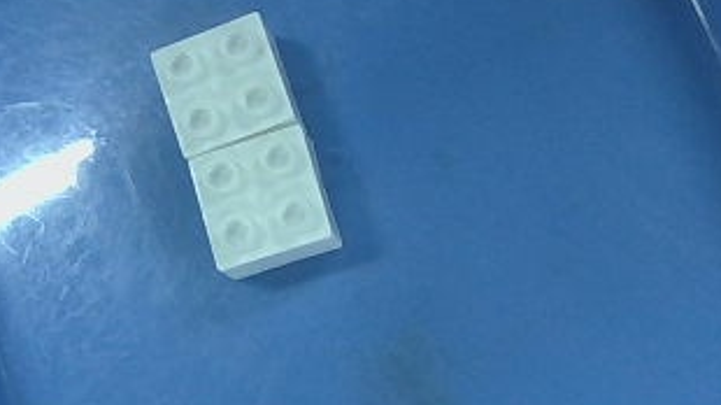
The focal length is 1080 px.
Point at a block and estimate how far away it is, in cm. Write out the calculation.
Position in the image: (263, 208)
Endpoints: (243, 141), (282, 263)
Apparent size = sqrt((282 - 243)^2 + (263 - 141)^2) = 128 px
True size ≈ 3.4 cm
Depth = focal length * true size / apparent size = 1080 * 3.4 / 128 = 28.7 cm
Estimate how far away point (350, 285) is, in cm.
29.8
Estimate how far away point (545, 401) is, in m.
0.287
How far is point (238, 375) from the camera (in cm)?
29.8
